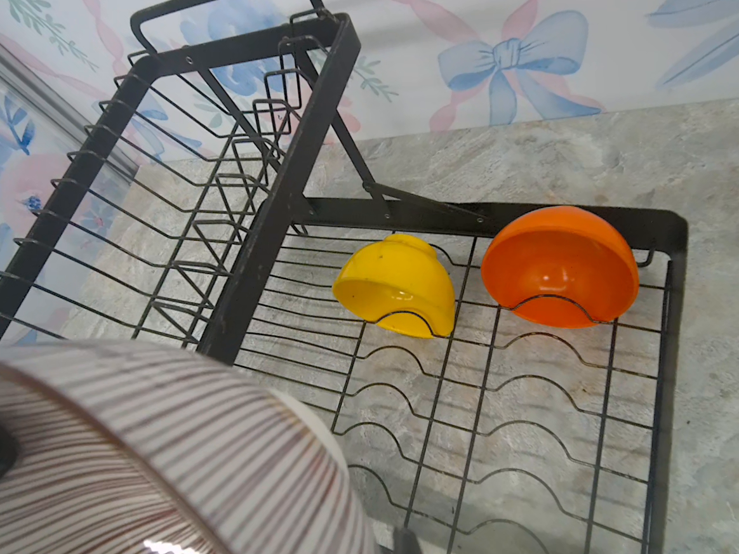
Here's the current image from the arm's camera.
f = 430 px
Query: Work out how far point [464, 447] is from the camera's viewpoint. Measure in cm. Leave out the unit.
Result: 35.6
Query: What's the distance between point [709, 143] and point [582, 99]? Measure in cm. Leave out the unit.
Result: 12.3
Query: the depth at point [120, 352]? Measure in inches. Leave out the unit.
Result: 2.8
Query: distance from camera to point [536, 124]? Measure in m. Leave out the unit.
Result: 0.485
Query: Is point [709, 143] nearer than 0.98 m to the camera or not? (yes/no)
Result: yes
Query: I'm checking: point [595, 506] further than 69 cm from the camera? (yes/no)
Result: no
